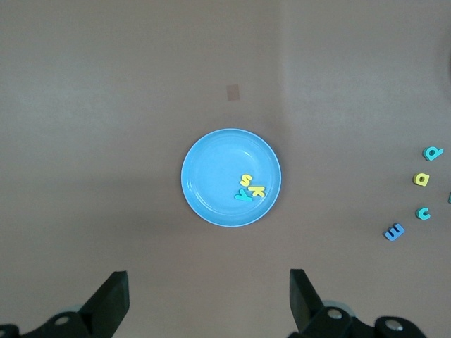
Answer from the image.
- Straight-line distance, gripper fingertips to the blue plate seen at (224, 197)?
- about 0.398 m
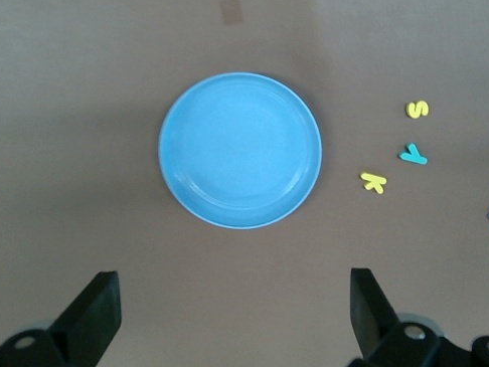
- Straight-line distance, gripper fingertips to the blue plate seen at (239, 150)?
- about 0.330 m
